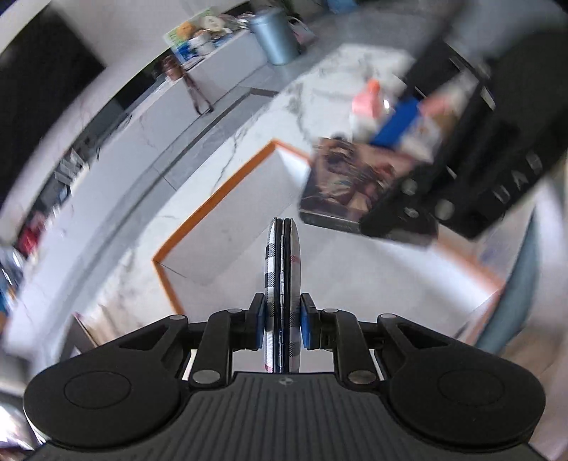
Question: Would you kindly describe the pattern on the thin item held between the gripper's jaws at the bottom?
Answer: It has a plaid pattern of dark lines on a pale background.

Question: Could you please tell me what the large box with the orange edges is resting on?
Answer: A white marble-patterned surface

Question: depth of the point near (x=369, y=103)
Answer in centimetres. Roughly is fine. Say it as you would aloud.
Answer: Forty centimetres

Question: Could you estimate how far the illustrated card box near (x=351, y=181) is from the camera? Answer in centimetres. Roughly is fine. Say it as you would aloud.
Answer: Nineteen centimetres

Question: In terms of distance from the camera, does the orange-rimmed box near (x=249, y=220) exceed the marble table near (x=320, y=89)? (yes/no)
Answer: No

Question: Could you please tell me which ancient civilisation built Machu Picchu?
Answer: Machu Picchu was built by the Inca civilisation, in the fifteenth century.

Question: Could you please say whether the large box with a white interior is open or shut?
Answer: It is open.

